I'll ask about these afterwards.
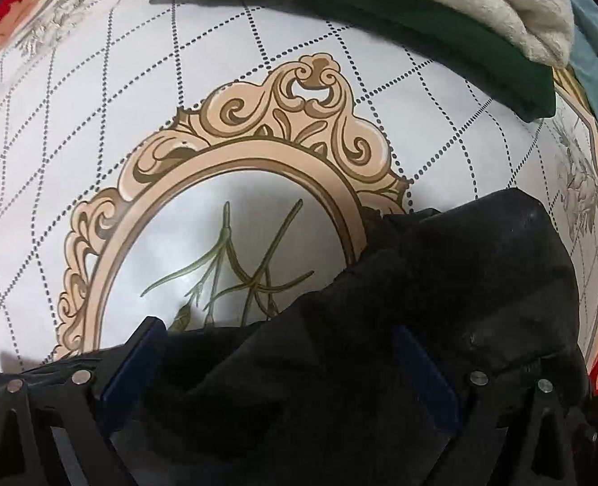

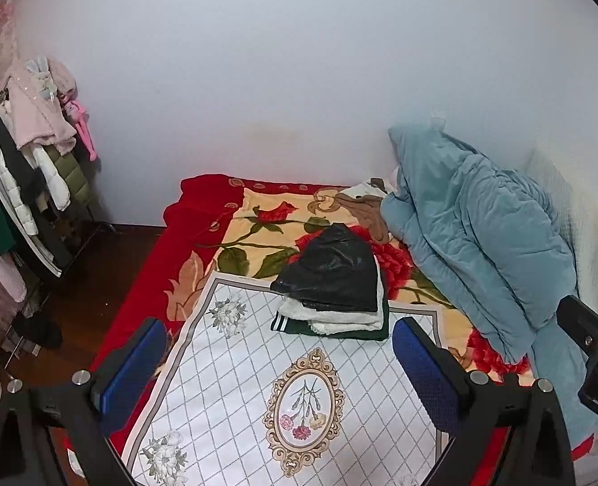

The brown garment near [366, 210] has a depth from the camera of 46.1 in.
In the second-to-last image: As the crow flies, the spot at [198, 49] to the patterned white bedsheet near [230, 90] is 1.7 in.
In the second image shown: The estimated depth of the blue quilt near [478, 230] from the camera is 30.9 in.
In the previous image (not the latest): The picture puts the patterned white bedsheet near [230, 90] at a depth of 5.0 in.
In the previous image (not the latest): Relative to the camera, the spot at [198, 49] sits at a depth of 5.0 in.
